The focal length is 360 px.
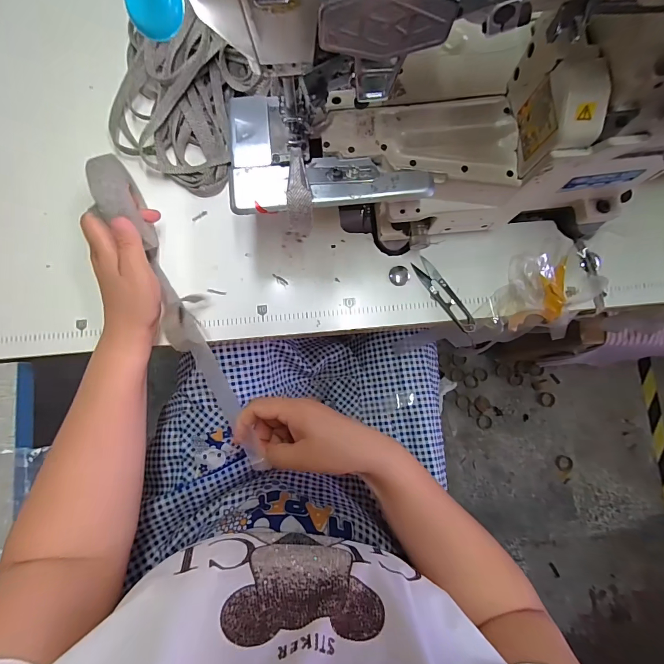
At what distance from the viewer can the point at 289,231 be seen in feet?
1.38

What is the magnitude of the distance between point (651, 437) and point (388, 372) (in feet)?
3.66

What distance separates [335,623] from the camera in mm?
238

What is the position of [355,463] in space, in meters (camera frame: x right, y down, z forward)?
(0.022, 0.119, 0.325)

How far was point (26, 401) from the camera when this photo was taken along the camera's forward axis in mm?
401

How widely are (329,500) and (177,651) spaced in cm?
22.3

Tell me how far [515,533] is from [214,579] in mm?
1145

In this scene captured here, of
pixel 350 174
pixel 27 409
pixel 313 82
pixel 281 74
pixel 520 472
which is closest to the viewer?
pixel 313 82

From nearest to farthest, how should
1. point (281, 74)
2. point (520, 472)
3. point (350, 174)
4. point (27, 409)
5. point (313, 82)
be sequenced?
point (313, 82), point (281, 74), point (350, 174), point (27, 409), point (520, 472)

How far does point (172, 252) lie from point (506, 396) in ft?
3.53

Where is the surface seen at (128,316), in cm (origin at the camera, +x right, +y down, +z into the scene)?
(-18.6, -1.5, 33.0)

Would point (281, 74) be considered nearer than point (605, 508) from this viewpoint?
Yes

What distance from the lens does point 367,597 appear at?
0.26 meters

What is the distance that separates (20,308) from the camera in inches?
15.59

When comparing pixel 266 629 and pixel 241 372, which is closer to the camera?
pixel 266 629

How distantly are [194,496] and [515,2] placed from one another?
1.686 feet

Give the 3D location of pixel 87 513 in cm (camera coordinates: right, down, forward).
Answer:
(-20.9, 15.5, 30.7)

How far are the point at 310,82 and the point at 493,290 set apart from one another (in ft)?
0.98

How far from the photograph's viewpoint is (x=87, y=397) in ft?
1.09

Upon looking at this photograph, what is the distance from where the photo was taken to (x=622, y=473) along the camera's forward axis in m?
1.12

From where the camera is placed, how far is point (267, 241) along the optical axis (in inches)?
16.40

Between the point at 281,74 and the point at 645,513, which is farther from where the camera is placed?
the point at 645,513

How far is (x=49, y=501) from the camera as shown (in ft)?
1.00
